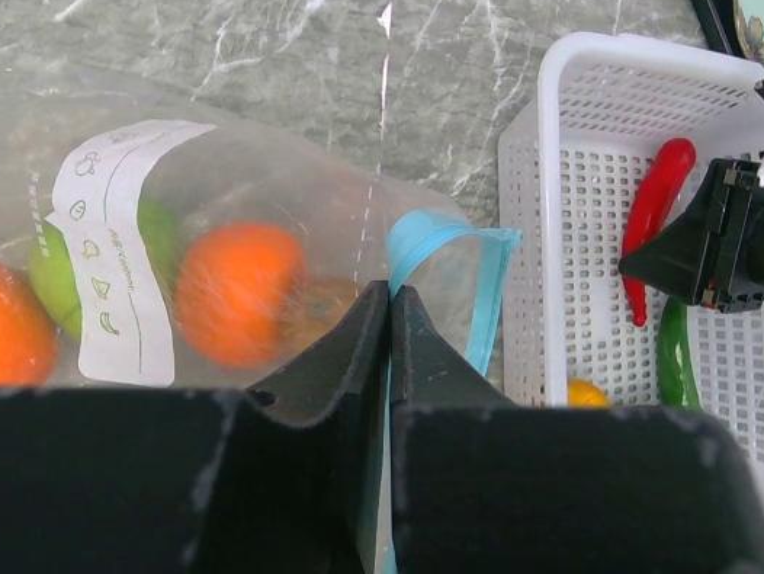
Input: distance camera the green apple
(in centimetres)
Output: 24.7 centimetres
Input: sideways move needed to align with the green apple? (in centimetres)
Output: left 15.5 centimetres
Input: Lateral offset, tool tip to the basket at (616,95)? (in centimetres)
Output: right 14.2 centimetres
Input: If the end effector travels 11 centimetres straight along where it's pointed, does it stop short of the basket?
Output: yep
